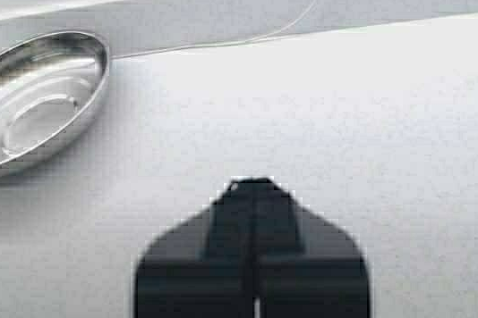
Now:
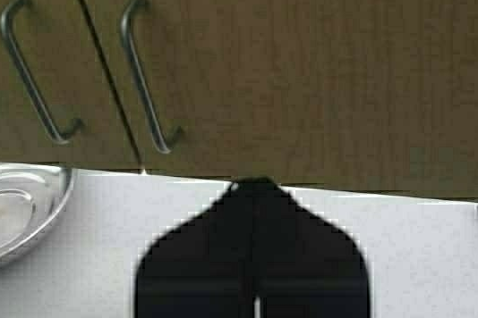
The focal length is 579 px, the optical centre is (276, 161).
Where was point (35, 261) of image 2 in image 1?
[82, 152]
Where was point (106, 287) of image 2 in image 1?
[154, 163]
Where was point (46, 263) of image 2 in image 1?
[93, 153]
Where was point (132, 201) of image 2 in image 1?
[174, 85]
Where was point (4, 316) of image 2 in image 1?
[56, 203]
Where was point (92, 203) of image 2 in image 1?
[134, 93]
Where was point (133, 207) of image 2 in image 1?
[176, 90]
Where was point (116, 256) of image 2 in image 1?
[163, 135]
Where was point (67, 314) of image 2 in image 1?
[118, 193]
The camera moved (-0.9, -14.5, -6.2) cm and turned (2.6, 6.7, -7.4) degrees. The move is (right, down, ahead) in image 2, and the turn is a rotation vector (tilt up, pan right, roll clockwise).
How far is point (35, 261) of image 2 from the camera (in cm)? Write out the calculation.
In image 1: (82, 152)
Lens distortion: small
Without the rotation = (82, 152) rotated by (-2.6, -6.7, 7.4) degrees = (5, 148)
Disparity in y = 148 - 261 = -113 px
Pixels from centre = 148 - 161 = -13 px
Depth = (focal length * move down - pixels from centre * move ahead) / disparity = (579 * (-14.5) - (-13) * (-6.2)) / (-113) = (-8395.5 - 80.6) / (-113) = -8476.1 / (-113) = 75.0 cm
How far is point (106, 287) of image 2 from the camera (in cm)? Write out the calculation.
In image 1: (154, 163)
Lens distortion: small
Without the rotation = (154, 163) rotated by (-2.6, -6.7, 7.4) degrees = (80, 169)
Disparity in y = 169 - 287 = -118 px
Pixels from centre = 169 - 161 = 8 px
Depth = (focal length * move down - pixels from centre * move ahead) / disparity = (579 * (-14.5) - 8 * (-6.2)) / (-118) = (-8395.5 - (-49.6)) / (-118) = -8345.9 / (-118) = 70.7 cm
